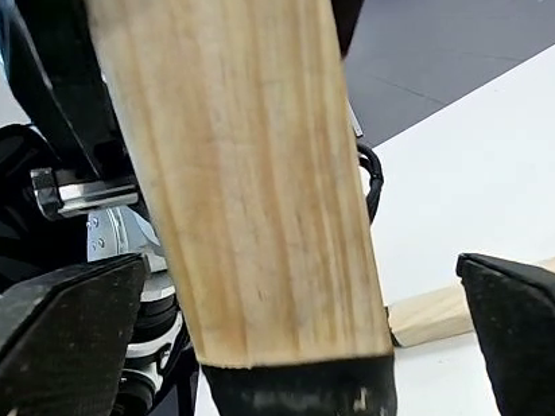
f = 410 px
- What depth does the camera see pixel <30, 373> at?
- 0.066 meters.
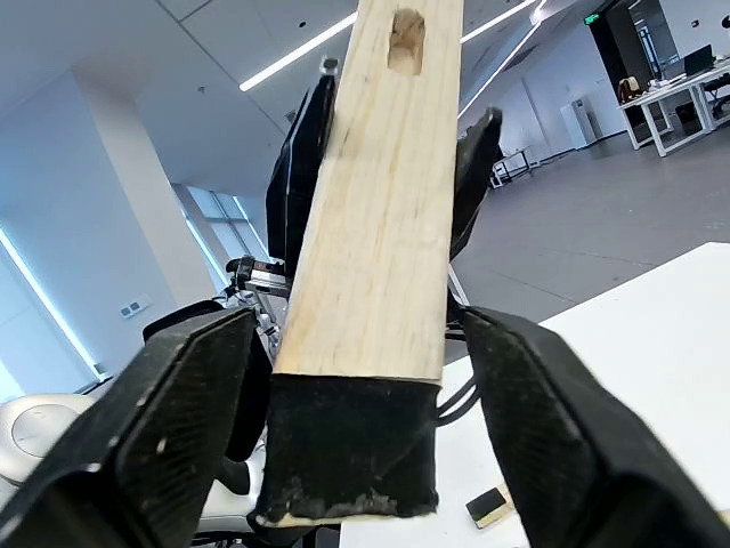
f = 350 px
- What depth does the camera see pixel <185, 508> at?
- 0.071 meters.
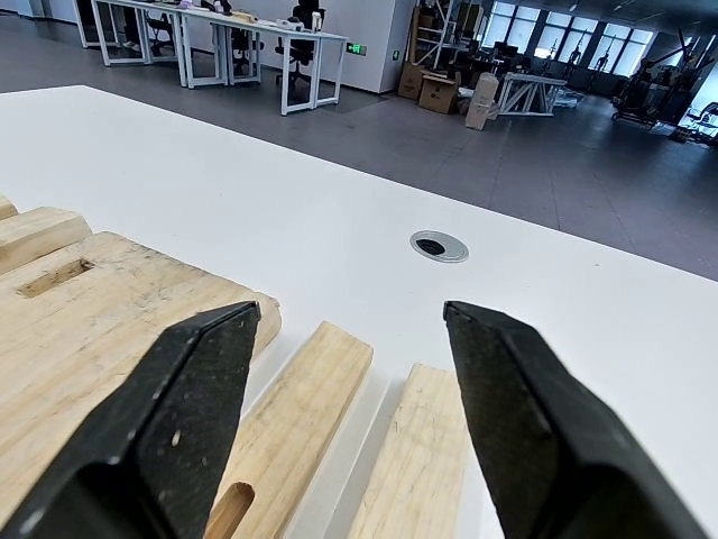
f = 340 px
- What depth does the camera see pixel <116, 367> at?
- 0.153 meters.
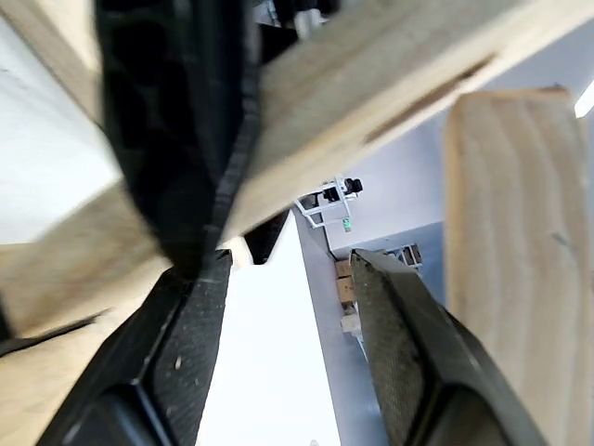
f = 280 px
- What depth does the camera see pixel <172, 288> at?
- 0.069 meters.
